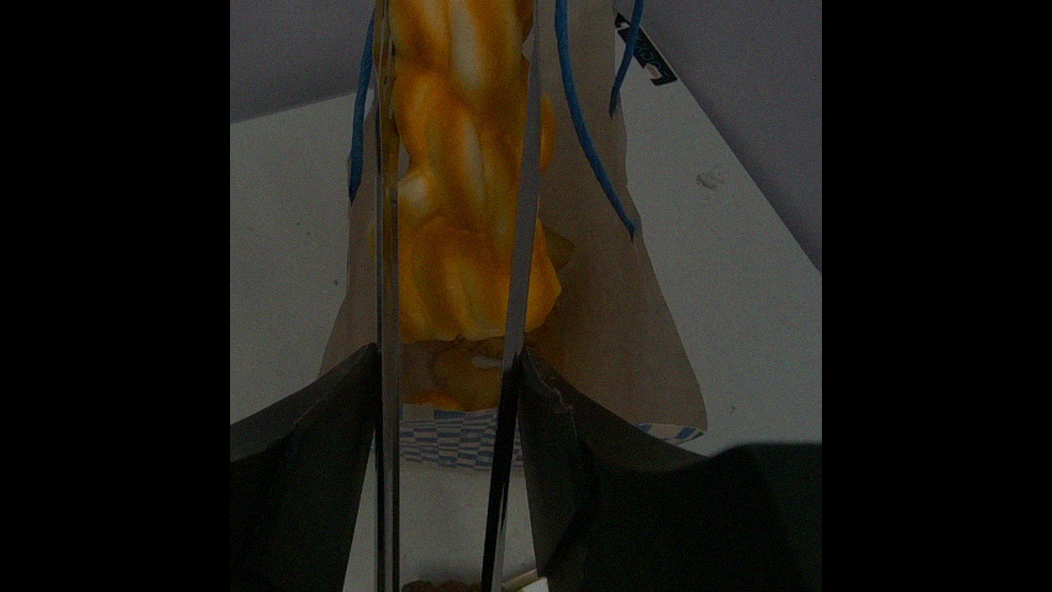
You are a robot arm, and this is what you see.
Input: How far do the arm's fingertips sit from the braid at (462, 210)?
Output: 54 millimeters
